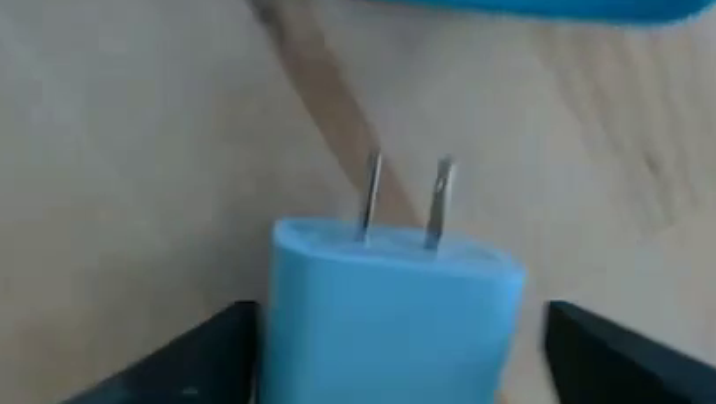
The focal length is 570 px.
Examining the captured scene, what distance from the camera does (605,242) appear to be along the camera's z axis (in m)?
0.116

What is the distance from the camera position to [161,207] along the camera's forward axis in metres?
0.105

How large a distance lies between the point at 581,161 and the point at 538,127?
0.037ft

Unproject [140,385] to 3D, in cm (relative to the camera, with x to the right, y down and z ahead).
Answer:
(-2.7, 2.2, 6.8)

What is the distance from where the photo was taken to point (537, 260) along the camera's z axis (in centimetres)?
11.5

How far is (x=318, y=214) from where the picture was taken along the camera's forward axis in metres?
0.109

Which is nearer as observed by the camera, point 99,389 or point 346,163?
point 99,389

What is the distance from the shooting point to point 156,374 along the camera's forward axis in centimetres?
7.2

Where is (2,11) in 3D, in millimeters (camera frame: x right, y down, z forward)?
(-60, -32, 97)

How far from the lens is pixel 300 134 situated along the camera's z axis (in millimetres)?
106

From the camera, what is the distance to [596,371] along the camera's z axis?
8.7 cm

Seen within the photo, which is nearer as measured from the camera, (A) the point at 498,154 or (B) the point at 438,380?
(B) the point at 438,380

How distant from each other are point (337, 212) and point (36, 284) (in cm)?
5.8

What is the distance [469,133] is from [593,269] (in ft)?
0.127

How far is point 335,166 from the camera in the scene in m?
0.108

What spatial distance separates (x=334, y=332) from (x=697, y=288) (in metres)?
0.085

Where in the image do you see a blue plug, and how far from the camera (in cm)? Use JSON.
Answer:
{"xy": [388, 359], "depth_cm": 8.3}
